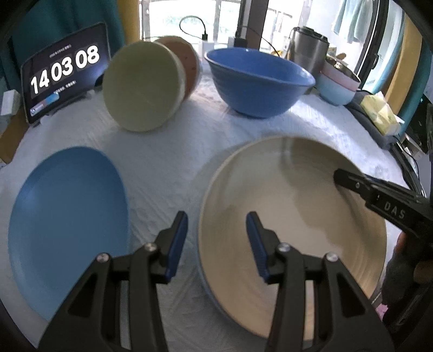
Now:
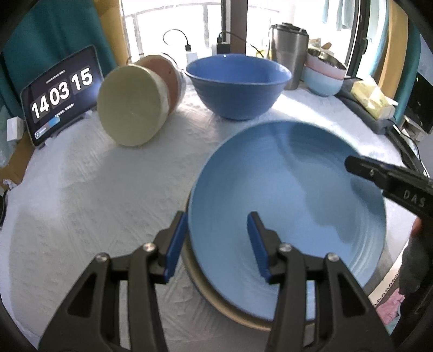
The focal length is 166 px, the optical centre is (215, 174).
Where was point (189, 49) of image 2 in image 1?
[205, 39]
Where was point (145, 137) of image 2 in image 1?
[154, 123]
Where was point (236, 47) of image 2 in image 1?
[253, 44]
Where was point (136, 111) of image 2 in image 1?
[147, 93]
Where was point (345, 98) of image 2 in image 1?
[355, 110]
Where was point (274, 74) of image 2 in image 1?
[295, 75]
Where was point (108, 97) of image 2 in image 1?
[116, 75]
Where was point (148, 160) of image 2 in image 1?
[155, 149]
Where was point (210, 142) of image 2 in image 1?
[226, 137]
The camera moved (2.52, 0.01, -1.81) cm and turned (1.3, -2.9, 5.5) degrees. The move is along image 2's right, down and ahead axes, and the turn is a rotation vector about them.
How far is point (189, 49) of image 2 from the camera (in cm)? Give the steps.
Same point in image 1: (205, 39)
Lens distortion: too large to triangulate
Depth: about 30.5 cm
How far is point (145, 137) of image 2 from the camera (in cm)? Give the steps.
Same point in image 1: (154, 123)
Lens distortion: too large to triangulate
Depth: about 20.6 cm
